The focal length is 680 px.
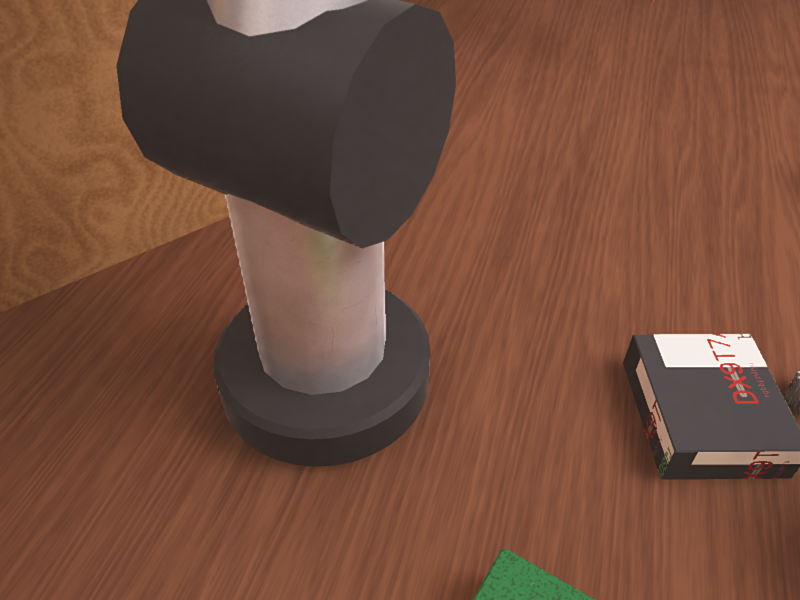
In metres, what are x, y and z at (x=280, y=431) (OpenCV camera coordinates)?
(-0.066, 0.072, 0.371)

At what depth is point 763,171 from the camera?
618 millimetres

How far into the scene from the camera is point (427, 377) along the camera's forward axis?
41.2cm

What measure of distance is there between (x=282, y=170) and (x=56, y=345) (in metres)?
0.288

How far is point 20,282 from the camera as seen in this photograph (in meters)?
0.480

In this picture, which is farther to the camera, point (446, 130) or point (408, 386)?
point (408, 386)

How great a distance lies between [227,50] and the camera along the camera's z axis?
257 mm

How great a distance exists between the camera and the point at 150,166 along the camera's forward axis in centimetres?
49.5

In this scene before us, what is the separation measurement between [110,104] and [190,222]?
0.118 meters

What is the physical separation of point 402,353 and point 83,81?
26.7cm

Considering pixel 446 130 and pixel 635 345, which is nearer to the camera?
pixel 446 130

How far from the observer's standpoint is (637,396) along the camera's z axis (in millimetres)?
423

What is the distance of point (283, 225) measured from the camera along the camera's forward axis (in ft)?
0.995

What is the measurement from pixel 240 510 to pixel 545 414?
0.622 feet

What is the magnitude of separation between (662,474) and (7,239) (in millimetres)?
443

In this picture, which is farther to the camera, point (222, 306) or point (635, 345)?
point (222, 306)

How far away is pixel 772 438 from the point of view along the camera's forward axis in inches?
14.70

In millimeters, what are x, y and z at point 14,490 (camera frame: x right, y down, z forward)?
(-217, 107, 381)

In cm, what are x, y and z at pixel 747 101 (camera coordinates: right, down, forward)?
(36.6, -20.9, 71.4)

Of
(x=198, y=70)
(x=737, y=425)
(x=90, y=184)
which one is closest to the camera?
(x=198, y=70)

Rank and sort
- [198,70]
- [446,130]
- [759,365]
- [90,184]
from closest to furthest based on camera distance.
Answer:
[198,70] → [446,130] → [759,365] → [90,184]

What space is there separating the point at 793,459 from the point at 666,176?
0.311m

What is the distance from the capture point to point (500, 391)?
17.05 inches
